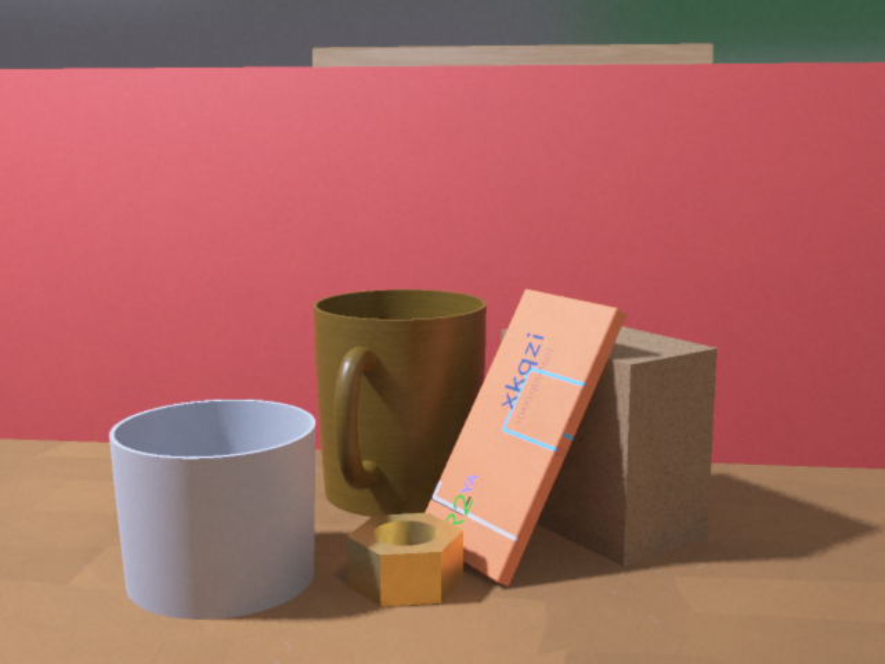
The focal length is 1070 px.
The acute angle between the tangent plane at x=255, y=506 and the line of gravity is 2 deg.
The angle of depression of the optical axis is 12 deg.
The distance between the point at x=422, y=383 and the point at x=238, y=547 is 117 mm.
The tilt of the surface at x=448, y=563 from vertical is 0 deg.
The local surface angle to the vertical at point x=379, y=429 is 2 deg.
